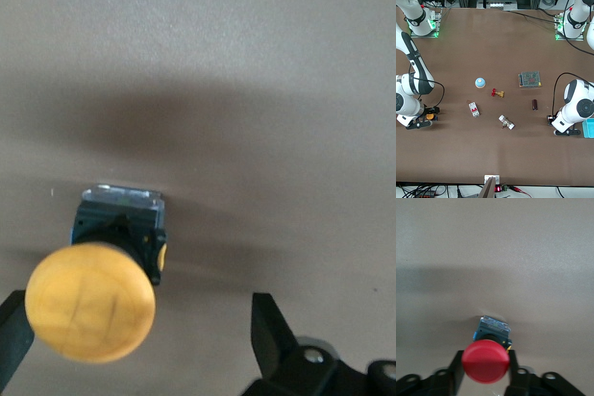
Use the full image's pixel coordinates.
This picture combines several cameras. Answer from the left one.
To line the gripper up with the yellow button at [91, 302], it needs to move 12 mm to the left.
